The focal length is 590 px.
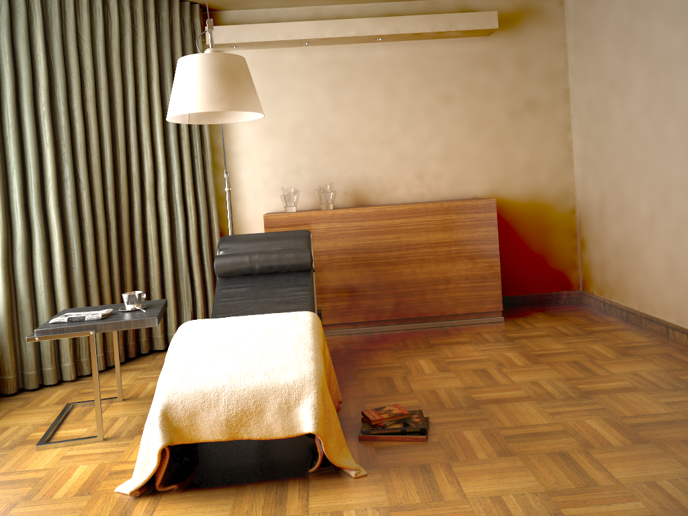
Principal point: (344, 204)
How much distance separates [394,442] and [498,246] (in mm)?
2186

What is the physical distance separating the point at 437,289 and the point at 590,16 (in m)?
2.28

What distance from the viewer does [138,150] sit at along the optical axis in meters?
4.05

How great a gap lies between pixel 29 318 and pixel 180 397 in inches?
70.6

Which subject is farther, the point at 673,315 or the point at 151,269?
the point at 151,269

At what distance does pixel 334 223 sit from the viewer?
422cm

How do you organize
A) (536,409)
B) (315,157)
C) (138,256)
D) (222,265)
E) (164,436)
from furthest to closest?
(315,157) > (138,256) > (222,265) > (536,409) > (164,436)

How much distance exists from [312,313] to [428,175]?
2.36m

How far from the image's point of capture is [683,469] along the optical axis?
6.66ft

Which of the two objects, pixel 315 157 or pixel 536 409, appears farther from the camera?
pixel 315 157

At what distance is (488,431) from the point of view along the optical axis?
2.45 meters

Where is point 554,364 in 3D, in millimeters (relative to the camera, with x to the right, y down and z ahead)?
(1156, 878, 3257)

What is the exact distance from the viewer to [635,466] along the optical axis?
2076 millimetres

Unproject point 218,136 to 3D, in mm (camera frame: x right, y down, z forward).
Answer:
(-976, -526, 4595)

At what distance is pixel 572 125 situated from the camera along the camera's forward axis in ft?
15.5

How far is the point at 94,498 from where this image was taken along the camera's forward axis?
2111mm

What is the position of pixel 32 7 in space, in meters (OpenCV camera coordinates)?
(-1.83, -1.15, 3.48)

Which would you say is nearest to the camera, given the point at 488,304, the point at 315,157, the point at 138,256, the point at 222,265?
the point at 222,265

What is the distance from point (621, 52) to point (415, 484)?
124 inches

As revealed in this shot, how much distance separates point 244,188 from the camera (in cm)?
462

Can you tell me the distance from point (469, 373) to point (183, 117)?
78.9 inches

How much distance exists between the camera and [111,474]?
230 centimetres

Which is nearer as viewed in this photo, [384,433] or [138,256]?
[384,433]
